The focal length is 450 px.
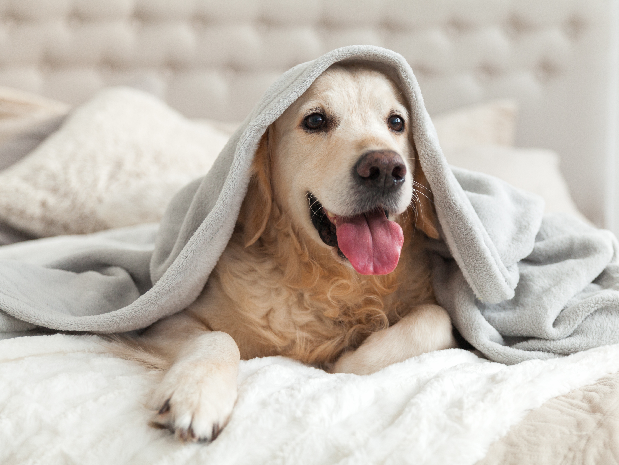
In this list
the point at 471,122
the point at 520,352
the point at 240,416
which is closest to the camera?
the point at 240,416

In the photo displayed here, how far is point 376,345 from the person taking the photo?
1.14m

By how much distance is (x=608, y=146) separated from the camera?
310 centimetres

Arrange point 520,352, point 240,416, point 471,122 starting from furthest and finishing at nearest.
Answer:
point 471,122 → point 520,352 → point 240,416

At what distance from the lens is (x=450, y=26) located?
324cm

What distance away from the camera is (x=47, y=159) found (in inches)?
87.2

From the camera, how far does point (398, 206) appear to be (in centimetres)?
115

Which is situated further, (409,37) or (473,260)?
(409,37)

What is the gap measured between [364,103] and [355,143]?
17 centimetres

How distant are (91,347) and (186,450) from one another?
55 centimetres

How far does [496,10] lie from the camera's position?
3158 mm

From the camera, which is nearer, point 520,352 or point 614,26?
point 520,352

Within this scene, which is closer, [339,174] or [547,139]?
[339,174]

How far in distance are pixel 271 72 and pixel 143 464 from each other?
3031mm

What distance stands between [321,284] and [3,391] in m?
0.78

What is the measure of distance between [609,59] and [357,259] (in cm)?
305

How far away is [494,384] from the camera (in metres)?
0.83

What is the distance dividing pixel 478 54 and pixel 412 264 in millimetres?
2450

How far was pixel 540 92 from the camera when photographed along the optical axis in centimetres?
318

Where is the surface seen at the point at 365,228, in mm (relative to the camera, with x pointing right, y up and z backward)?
(144, 10, -1160)

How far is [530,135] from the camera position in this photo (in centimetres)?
316

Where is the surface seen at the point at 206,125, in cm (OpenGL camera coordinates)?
(-65, 67, -283)

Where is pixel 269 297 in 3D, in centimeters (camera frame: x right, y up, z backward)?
(-12, -19, -132)
